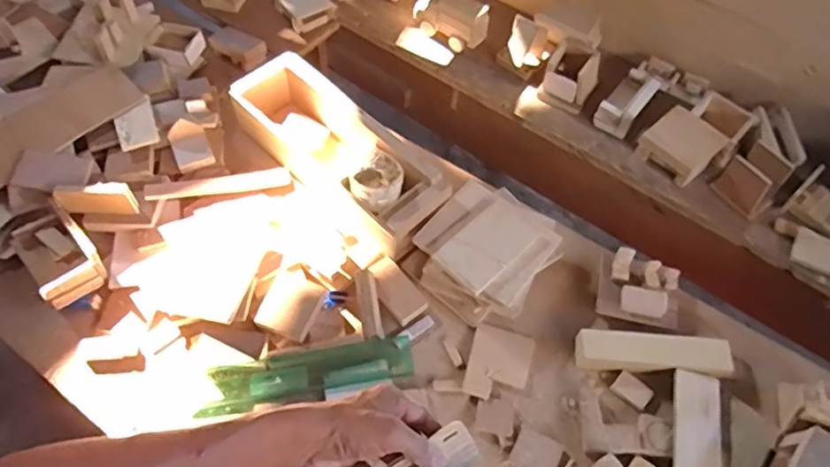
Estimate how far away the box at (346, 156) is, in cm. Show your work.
Endpoints: (255, 69), (406, 252)
True span ≈ 32.0 cm
Apparent span = √((406 - 255)² + (252 - 69)²) = 237 px
Focal length ≈ 620 px
Depth = focal length × true span / apparent span = 620 × 32.0 / 237 = 83.7 cm
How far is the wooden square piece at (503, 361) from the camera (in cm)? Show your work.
Endpoints: (501, 329), (483, 399)
True span ≈ 8.4 cm
Apparent span = √((501 - 483)² + (399 - 329)²) = 72 px
Depth = focal length × true span / apparent span = 620 × 8.4 / 72 = 72.3 cm
